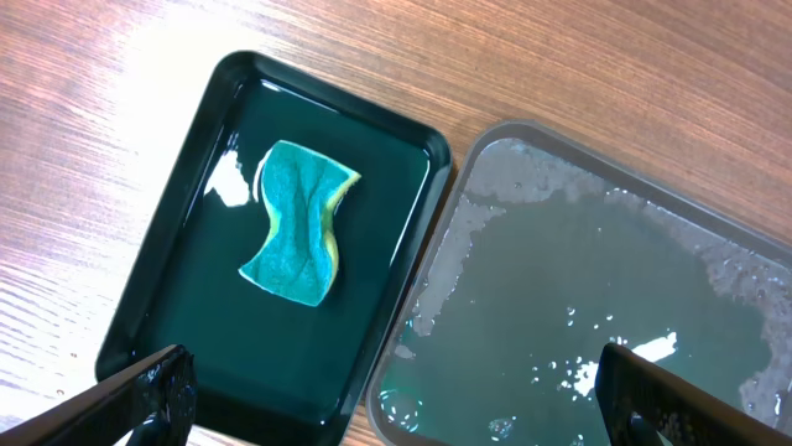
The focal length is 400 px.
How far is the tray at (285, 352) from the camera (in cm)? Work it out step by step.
True size: about 20.0 cm
Edges: (157, 209), (396, 309)
Size in pixels = sqrt((396 - 157)^2 + (309 - 209)^2) = 259 px
Depth = focal length * true size / size in pixels = 400 * 20.0 / 259 = 30.9 cm
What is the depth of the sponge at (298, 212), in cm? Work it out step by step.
True size: about 11.3 cm
Edges: (279, 295), (313, 151)
Size in pixels = sqrt((313 - 279)^2 + (295 - 151)^2) = 148 px
Depth = focal length * true size / size in pixels = 400 * 11.3 / 148 = 30.5 cm
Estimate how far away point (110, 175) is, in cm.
31.6
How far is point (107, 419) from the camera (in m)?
0.067
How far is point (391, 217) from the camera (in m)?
0.341
